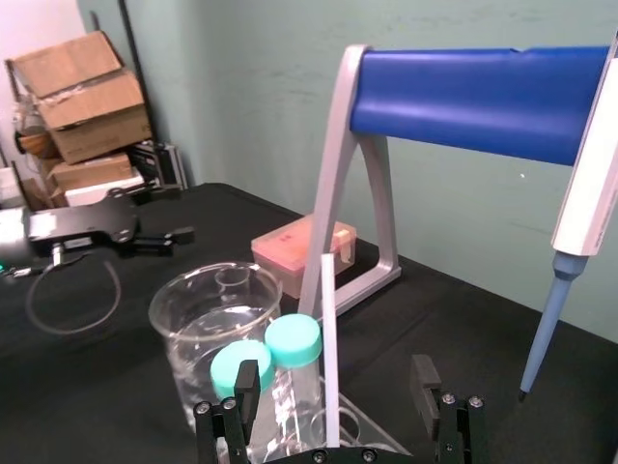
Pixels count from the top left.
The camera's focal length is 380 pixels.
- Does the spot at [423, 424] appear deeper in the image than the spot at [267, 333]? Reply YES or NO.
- YES
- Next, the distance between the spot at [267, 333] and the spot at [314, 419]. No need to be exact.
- 7 cm
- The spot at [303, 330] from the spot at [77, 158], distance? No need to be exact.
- 175 cm
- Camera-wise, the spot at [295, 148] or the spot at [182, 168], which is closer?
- the spot at [295, 148]
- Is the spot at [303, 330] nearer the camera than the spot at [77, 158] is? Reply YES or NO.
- YES
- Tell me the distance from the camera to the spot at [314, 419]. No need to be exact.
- 25 cm
